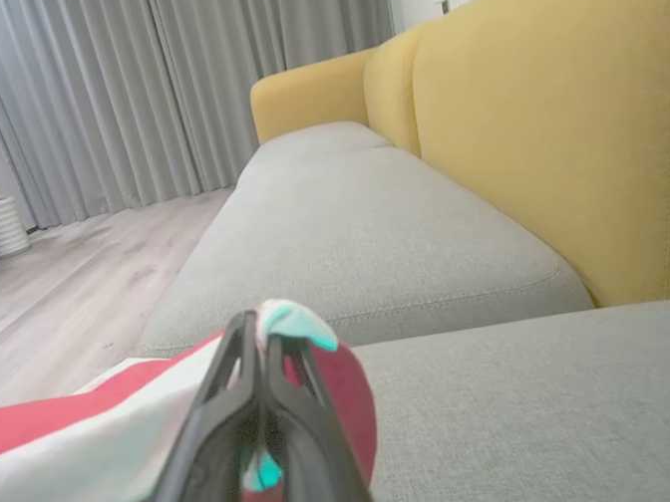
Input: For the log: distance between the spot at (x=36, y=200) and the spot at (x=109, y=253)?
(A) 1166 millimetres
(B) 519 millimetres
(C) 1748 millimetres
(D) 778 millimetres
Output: (C) 1748 millimetres
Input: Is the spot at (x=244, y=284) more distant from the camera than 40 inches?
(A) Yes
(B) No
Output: (B) No
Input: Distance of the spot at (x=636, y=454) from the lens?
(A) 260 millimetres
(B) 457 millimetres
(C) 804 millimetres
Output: (A) 260 millimetres
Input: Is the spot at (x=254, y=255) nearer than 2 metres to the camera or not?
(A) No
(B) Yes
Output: (B) Yes
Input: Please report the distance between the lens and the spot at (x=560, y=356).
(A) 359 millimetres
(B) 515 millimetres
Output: (A) 359 millimetres
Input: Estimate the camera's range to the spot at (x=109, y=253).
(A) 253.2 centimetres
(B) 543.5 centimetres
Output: (A) 253.2 centimetres
